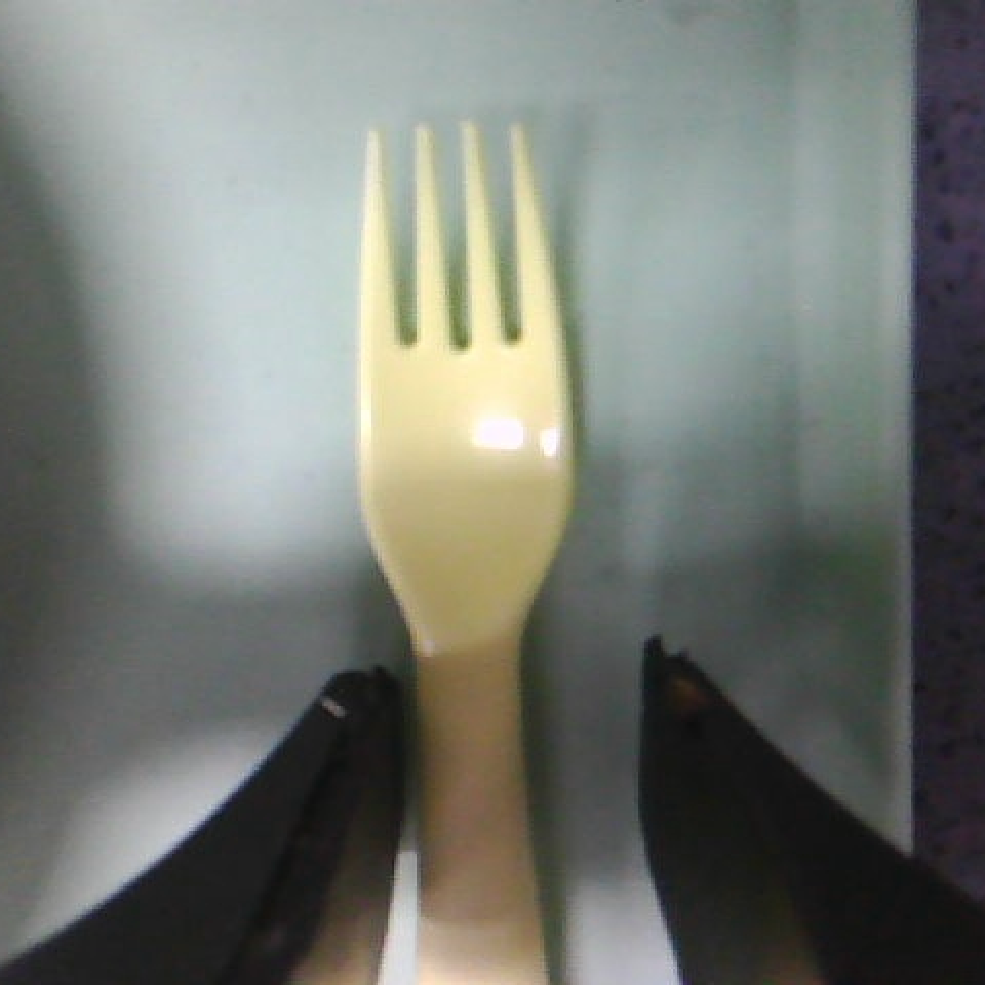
how much to nudge the hand left or right for the fork at column 462, row 473
(Unit: cm) Answer: 0.7 cm left.
Determine if the end effector, advanced 3 cm along its pointing direction, would still be short of the fork at column 462, row 473. Reply YES or NO. Answer: NO.
Find how much the fork at column 462, row 473 is above or below the end effector axis, per the wrist camera. (Unit: cm) Answer: 2.9 cm up.
